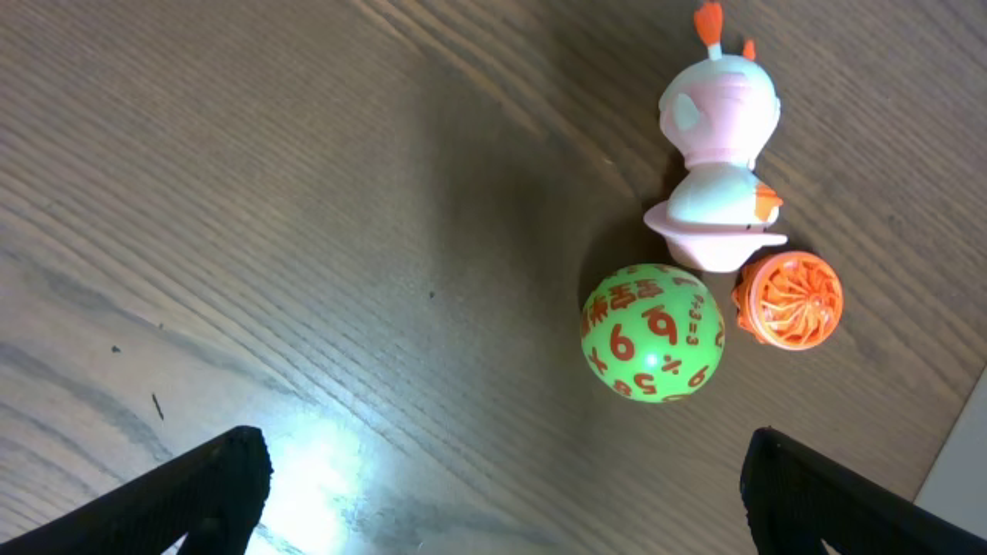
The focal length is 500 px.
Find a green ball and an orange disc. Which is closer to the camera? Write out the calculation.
Green ball: at (653, 318), depth ≈ 21.1 cm
Orange disc: at (790, 290), depth ≈ 26.0 cm
Depths: 21.1 < 26.0
Answer: green ball
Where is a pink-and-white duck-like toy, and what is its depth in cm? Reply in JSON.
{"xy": [717, 105], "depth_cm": 23.4}
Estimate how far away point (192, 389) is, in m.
0.249
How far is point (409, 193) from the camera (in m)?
0.262
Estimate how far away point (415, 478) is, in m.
0.261
